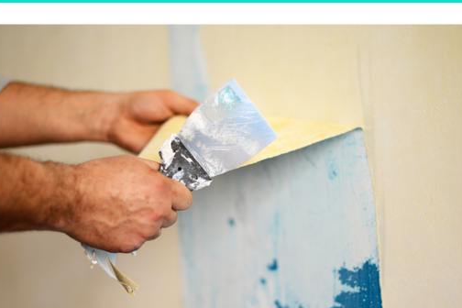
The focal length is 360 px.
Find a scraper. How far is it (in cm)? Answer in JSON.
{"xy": [204, 151], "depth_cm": 37.1}
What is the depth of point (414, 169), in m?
0.372
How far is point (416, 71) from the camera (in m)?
0.362
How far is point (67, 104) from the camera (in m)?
0.507
